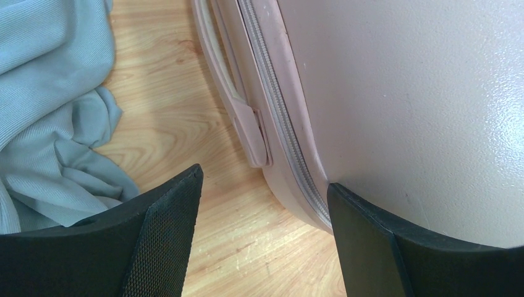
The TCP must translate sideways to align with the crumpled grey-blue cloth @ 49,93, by 15.3 cm left.
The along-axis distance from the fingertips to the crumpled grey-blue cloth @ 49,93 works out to 6.5 cm.
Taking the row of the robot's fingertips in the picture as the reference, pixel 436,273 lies below it.
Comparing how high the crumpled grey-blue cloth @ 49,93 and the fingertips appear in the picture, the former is higher.
